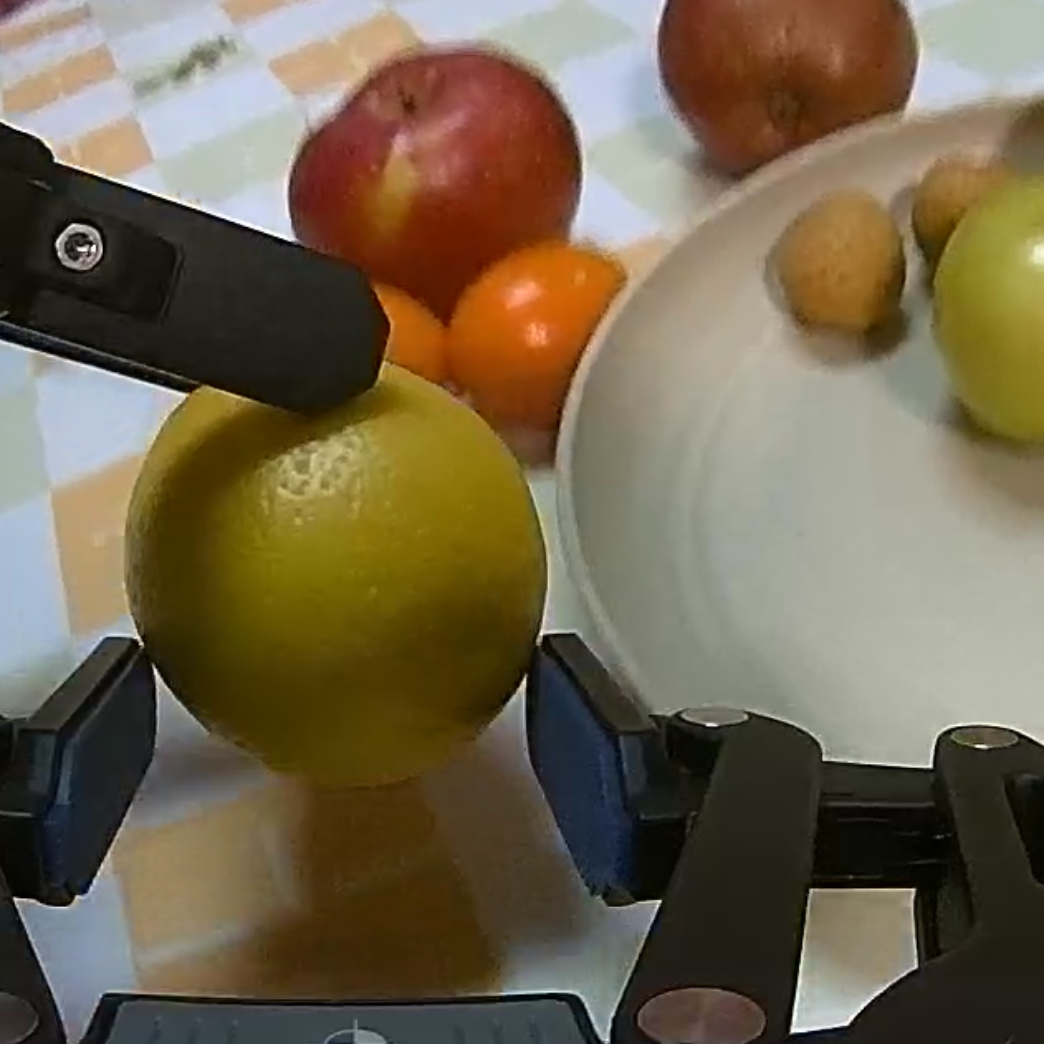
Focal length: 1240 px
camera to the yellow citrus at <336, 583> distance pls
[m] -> 0.128 m
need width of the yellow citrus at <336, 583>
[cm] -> 4.8 cm
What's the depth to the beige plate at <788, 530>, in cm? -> 20.6 cm
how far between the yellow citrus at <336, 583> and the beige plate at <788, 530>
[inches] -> 4.4 in
